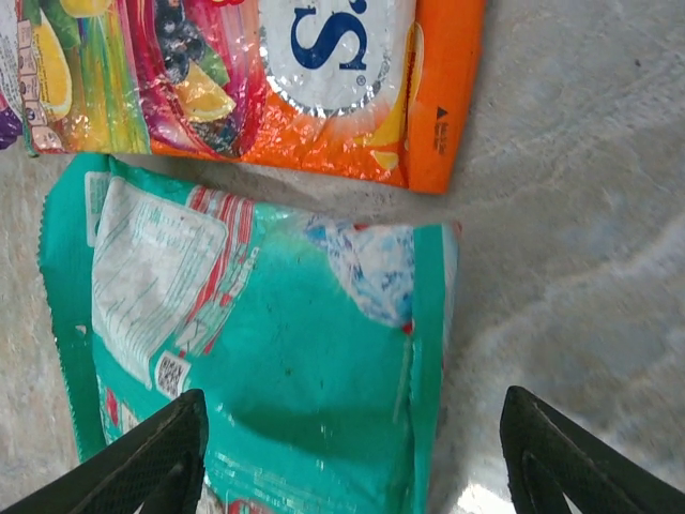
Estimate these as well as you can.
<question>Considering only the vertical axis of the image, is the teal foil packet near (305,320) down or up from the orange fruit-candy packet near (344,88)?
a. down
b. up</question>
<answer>a</answer>
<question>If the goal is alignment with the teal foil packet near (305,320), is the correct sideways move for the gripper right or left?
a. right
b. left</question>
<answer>b</answer>
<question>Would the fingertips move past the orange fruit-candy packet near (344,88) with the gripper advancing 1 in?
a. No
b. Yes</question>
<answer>a</answer>
